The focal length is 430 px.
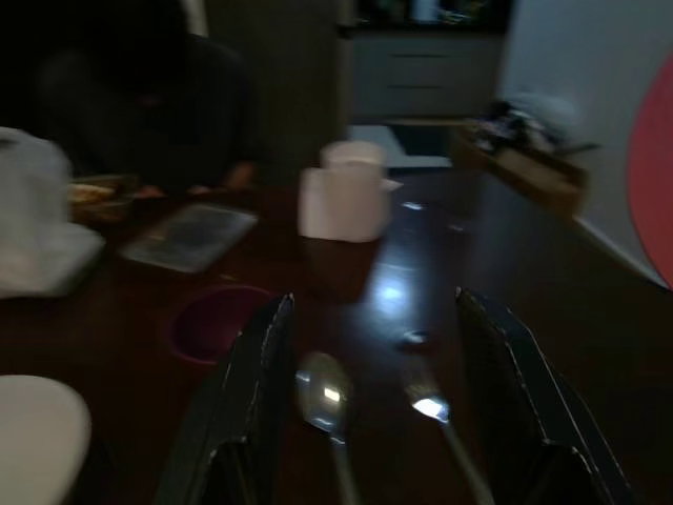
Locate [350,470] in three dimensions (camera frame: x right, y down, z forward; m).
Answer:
(0.009, 0.156, 0.304)

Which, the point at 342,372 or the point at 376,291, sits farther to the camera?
the point at 376,291

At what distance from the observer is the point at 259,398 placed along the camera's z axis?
0.236 ft

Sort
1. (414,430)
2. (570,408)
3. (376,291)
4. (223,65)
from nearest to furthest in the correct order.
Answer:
(570,408)
(414,430)
(376,291)
(223,65)

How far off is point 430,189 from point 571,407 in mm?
712

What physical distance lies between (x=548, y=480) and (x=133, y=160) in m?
1.012

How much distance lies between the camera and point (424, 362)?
396 mm

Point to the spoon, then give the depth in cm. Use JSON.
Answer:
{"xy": [323, 386], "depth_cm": 34.8}

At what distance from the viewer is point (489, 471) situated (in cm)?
8.1

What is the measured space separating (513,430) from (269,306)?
0.183 ft

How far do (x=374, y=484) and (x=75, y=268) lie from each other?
0.405 metres

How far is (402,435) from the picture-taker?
0.329 m

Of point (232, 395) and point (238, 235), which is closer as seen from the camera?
point (232, 395)

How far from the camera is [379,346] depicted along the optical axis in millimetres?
415

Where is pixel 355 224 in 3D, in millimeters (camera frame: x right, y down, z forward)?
(24, -35, 582)

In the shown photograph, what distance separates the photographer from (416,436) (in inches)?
12.88

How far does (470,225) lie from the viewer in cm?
63.8

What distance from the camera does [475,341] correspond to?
93 millimetres
